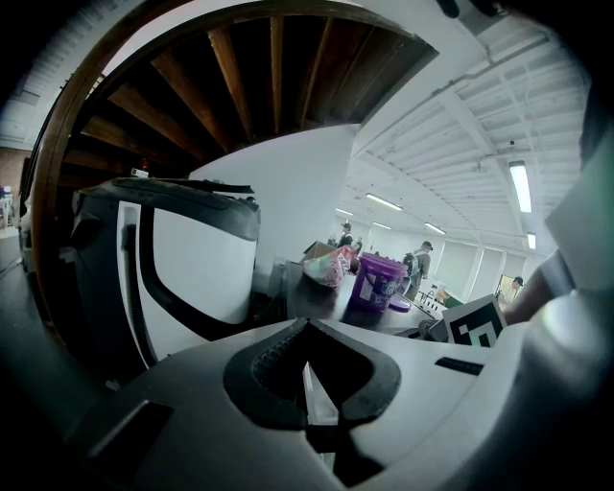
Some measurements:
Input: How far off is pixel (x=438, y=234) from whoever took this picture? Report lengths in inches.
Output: Roughly 169.8 in from the viewpoint.
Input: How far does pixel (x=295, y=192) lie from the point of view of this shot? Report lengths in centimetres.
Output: It's roughly 154.5 cm from the lens.
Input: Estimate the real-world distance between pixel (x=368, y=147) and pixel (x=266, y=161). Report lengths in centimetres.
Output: roughly 145.0 cm
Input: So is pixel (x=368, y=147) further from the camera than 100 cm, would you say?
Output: yes
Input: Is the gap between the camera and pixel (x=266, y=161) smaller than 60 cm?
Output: no
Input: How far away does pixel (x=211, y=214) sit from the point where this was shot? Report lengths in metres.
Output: The depth is 0.317 m.
